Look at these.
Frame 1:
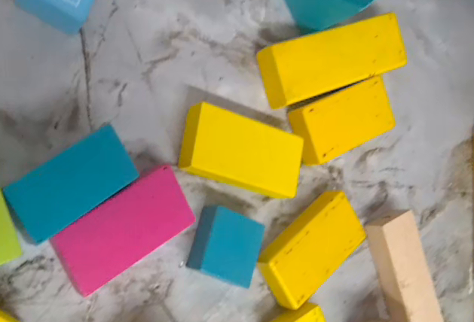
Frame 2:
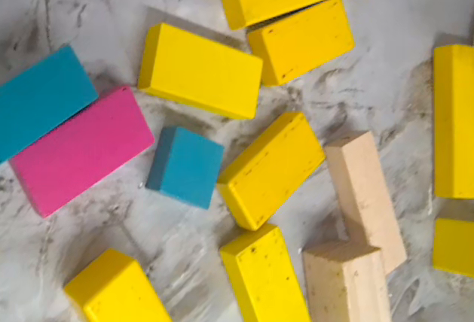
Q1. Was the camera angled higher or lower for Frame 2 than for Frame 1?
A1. lower

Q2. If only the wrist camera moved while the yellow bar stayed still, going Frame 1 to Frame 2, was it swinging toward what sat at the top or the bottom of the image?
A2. the bottom

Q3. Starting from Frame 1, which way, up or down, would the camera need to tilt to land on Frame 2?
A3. down

